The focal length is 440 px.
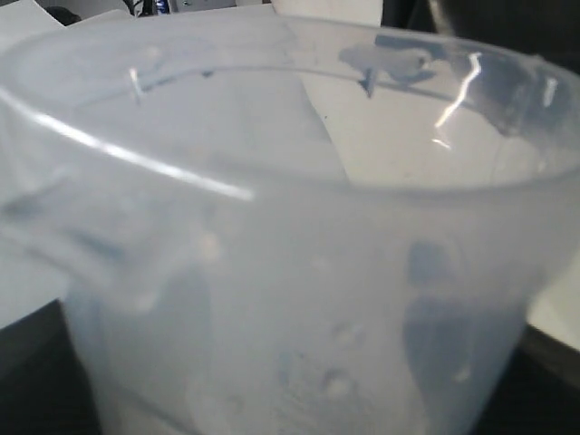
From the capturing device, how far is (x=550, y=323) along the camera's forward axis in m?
0.217

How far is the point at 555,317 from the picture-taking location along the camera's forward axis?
215mm
